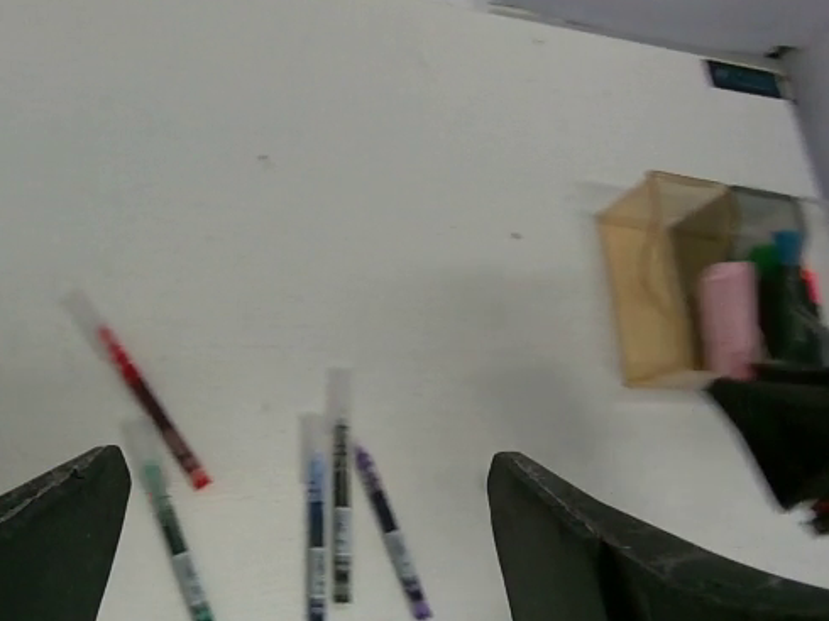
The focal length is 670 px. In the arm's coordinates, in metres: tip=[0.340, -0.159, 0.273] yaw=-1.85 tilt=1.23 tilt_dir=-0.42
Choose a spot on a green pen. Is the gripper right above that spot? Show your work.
Green pen: at (144, 450)
Spot straight below the gripper: (165, 551)
Error right in the image ≈ -0.016 m
Error up in the image ≈ 0.057 m
Image right, in the arm's axes = (cos(yaw), sin(yaw)) = (cos(-1.85), sin(-1.85)) = (-0.276, -0.961)
Image up, in the arm's axes = (-sin(yaw), cos(yaw)) = (0.961, -0.276)
Move = error right · image right + error up · image up = -0.016 · (-0.276, -0.961) + 0.057 · (0.961, -0.276) = (0.059, 0.000) m
Goal = tip + move = (0.340, -0.159) + (0.059, 0.000) = (0.399, -0.159) m
Length of the move = √(0.059² + 0.000²) = 0.059 m
Lined up (within 0.02 m)? 0.059 ≥ 0.02, so no
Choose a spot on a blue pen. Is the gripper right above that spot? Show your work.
Blue pen: at (313, 459)
Spot straight below the gripper: (165, 551)
Error right in the image ≈ 0.088 m
Error up in the image ≈ 0.060 m
Image right, in the arm's axes = (cos(yaw), sin(yaw)) = (cos(-1.85), sin(-1.85)) = (-0.276, -0.961)
Image up, in the arm's axes = (-sin(yaw), cos(yaw)) = (0.961, -0.276)
Move = error right · image right + error up · image up = 0.088 · (-0.276, -0.961) + 0.060 · (0.961, -0.276) = (0.033, -0.101) m
Goal = tip + move = (0.340, -0.159) + (0.033, -0.101) = (0.373, -0.260) m
Length of the move = √(0.033² + (-0.101)²) = 0.106 m
Lined up (within 0.02 m)? 0.106 ≥ 0.02, so no
